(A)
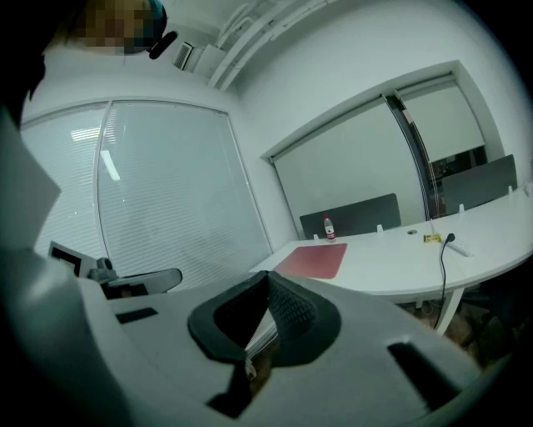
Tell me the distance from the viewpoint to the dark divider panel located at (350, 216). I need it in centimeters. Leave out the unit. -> 87
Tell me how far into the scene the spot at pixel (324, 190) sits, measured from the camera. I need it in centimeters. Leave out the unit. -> 116
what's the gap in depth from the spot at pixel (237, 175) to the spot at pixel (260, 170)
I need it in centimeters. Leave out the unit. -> 19
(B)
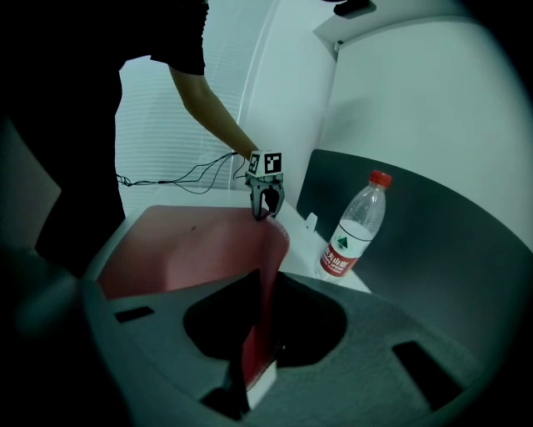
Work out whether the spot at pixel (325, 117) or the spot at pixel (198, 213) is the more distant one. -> spot at pixel (325, 117)
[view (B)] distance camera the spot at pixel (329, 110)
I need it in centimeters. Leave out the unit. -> 51
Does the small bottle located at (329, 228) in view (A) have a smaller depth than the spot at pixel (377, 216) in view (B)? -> no
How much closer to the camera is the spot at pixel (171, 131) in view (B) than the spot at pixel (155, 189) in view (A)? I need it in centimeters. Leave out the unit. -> 25
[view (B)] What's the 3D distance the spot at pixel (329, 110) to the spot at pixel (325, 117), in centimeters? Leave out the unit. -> 7
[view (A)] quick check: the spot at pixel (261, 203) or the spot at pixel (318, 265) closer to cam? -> spot at pixel (318, 265)
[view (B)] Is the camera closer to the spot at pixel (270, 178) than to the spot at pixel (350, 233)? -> no
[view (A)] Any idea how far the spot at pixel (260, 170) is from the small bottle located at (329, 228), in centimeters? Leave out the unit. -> 93
